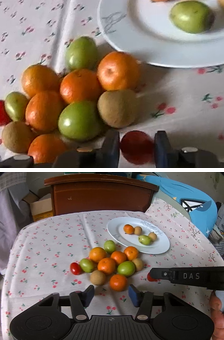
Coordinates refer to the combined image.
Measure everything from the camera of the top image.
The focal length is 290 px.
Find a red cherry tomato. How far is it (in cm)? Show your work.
Position in the image: (137, 147)
Edge pixels: (137, 130), (137, 165)
Apparent size = 165 - 130 = 35 px
Real size ~ 1.8 cm
Distance = focal length * real size / apparent size = 290 * 1.8 / 35 = 14.9 cm
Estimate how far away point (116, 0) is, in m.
0.295
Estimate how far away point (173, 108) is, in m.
0.203
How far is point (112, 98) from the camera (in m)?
0.196
